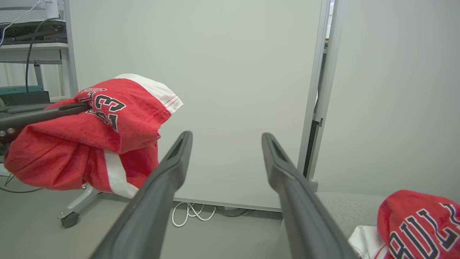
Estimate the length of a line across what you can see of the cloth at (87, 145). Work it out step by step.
Physical span ~ 12.3 cm
Endpoints: (70, 189), (115, 77)
Apparent span = sqrt((115 - 70)**2 + (189 - 77)**2) = 121 px
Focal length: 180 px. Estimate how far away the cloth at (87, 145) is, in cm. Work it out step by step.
Depth = focal length * physical span / apparent span = 180 * 12.3 / 121 = 18.3 cm
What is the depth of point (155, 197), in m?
0.067
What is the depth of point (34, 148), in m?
0.135
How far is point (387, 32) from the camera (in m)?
0.563
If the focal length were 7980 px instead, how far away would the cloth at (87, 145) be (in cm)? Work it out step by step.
Depth = focal length * physical span / apparent span = 7980 * 12.3 / 121 = 811.2 cm
